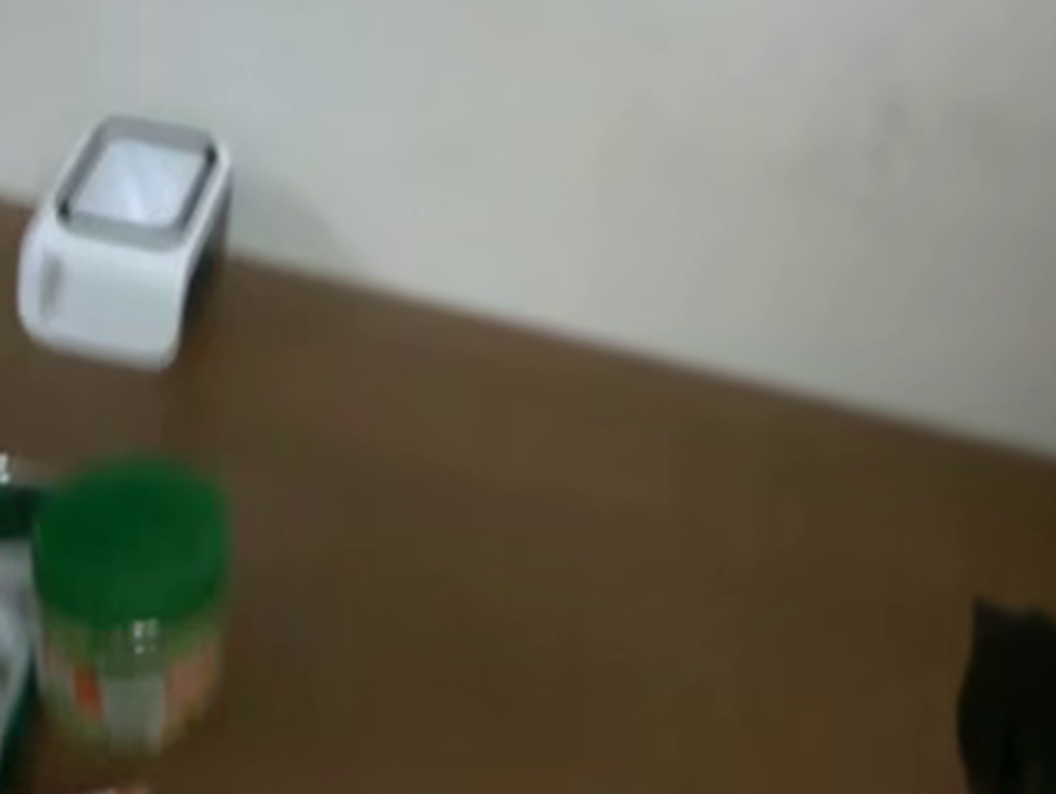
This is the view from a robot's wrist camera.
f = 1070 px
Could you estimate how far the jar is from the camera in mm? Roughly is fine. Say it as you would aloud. three hundred fifty-six millimetres
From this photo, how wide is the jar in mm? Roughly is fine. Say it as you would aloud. fifty-nine millimetres
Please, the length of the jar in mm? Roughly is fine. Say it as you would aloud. one hundred two millimetres
